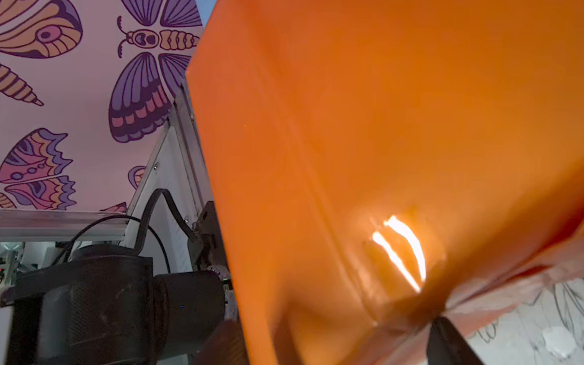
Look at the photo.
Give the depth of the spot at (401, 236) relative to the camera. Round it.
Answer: 8 cm
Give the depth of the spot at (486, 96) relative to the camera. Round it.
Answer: 6 cm
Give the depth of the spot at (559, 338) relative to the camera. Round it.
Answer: 14 cm
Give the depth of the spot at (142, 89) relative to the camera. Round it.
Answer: 51 cm
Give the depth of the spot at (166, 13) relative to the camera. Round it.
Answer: 45 cm
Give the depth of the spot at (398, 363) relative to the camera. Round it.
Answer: 12 cm
